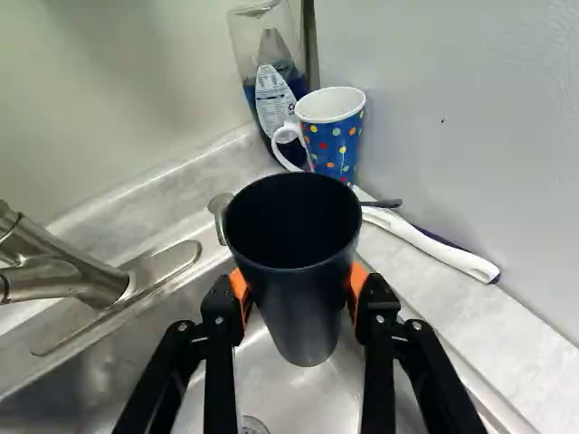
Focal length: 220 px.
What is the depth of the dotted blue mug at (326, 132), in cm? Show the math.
Real size ~ 10.2 cm
Edge pixels: (281, 125), (359, 137)
Size in the image = sqrt((359 - 281)**2 + (137 - 125)**2) = 79 px
Depth = focal length * real size / size in the image = 220 * 10.2 / 79 = 28.4 cm
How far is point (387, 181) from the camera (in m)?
0.314
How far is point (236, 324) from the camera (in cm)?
13.0
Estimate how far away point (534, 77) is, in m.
0.139
